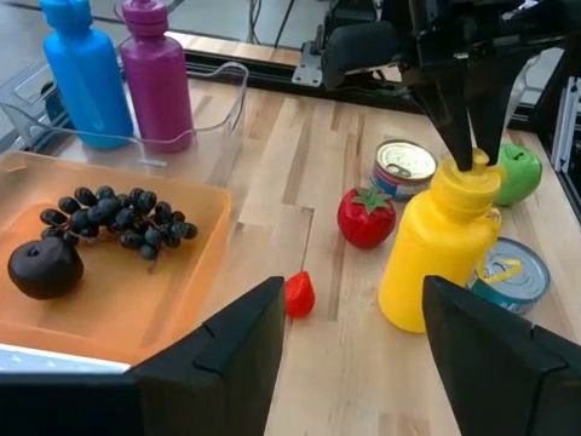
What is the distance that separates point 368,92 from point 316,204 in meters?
0.291

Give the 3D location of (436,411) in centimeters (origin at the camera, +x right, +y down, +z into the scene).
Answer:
(12.7, 16.8, 32.9)

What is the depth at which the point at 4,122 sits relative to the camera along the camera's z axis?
2119 mm

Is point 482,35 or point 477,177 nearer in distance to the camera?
point 482,35

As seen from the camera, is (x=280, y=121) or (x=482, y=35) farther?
(x=280, y=121)

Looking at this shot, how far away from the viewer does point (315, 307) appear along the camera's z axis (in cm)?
39.8

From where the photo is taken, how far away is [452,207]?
282 mm

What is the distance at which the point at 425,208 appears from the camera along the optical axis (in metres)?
0.301

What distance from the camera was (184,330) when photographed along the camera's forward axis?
36.4 cm

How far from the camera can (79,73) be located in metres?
0.470

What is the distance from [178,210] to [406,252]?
252 mm

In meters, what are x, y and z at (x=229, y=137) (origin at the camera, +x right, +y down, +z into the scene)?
(-0.089, -0.119, 0.591)

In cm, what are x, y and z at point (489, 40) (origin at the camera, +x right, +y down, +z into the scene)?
(12.7, -11.3, 24.0)

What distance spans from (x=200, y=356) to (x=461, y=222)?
0.268 metres

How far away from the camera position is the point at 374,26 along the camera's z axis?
0.238m

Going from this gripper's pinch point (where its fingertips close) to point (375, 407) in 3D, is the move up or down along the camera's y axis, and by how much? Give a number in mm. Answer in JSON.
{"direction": "down", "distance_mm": 143}

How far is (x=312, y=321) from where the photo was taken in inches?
15.23

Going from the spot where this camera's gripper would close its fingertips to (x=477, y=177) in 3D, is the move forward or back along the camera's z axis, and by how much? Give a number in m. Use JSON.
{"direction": "forward", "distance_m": 0.162}

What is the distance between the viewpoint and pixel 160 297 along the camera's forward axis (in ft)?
1.307

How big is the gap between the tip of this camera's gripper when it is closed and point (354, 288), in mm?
317

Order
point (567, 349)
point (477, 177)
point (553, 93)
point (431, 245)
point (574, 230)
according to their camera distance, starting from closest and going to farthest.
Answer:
point (567, 349) < point (477, 177) < point (431, 245) < point (574, 230) < point (553, 93)

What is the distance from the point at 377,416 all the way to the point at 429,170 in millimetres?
308

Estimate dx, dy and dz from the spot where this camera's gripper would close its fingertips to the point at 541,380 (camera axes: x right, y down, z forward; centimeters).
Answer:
(1.9, 0.5, -5.2)

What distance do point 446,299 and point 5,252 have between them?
1.554 ft

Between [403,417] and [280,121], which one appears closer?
[403,417]

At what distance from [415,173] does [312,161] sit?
0.492ft

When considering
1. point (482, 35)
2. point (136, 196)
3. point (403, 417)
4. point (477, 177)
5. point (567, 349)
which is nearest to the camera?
point (567, 349)
